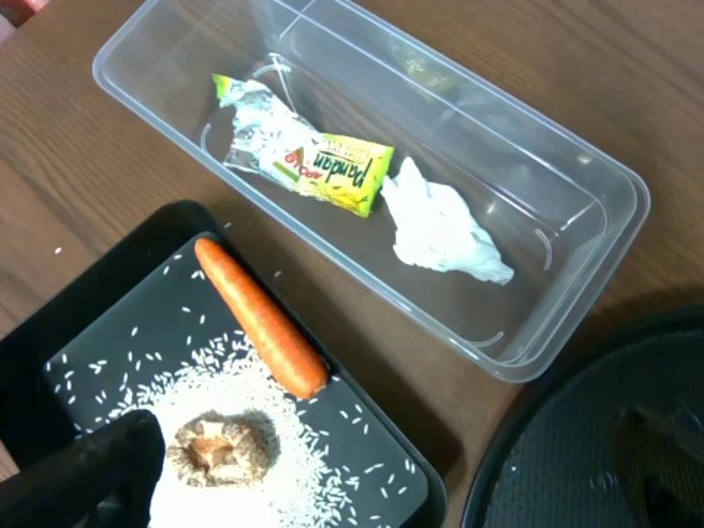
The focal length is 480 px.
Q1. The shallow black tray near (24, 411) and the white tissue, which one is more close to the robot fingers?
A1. The white tissue.

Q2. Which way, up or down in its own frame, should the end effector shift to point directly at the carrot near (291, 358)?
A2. Down.

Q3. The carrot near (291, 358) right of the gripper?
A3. Nope.

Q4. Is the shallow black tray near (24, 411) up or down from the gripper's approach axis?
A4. Down.

